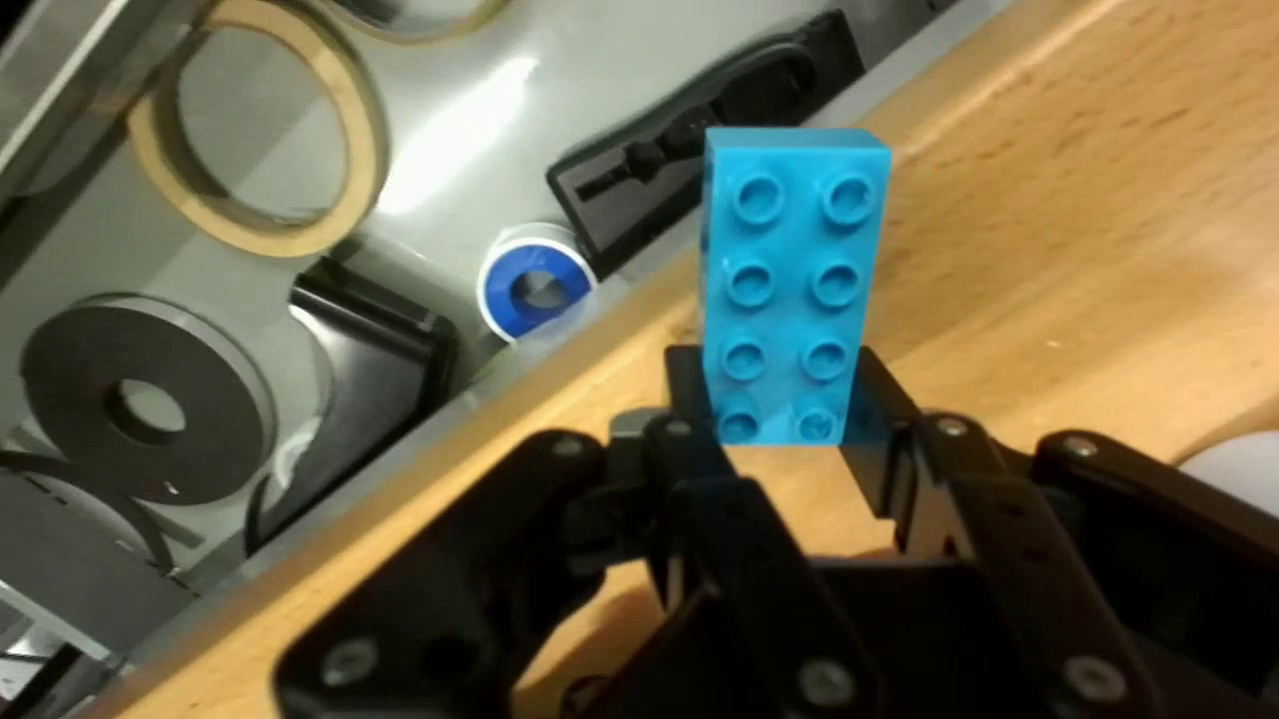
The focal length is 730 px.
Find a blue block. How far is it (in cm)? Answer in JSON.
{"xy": [790, 279], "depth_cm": 14.5}
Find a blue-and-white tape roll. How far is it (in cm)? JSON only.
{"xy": [504, 292], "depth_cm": 31.3}
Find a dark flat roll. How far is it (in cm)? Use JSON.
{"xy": [74, 389], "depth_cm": 38.1}
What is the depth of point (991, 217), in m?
0.17
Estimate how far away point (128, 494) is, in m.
0.41
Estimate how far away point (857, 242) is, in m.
0.14
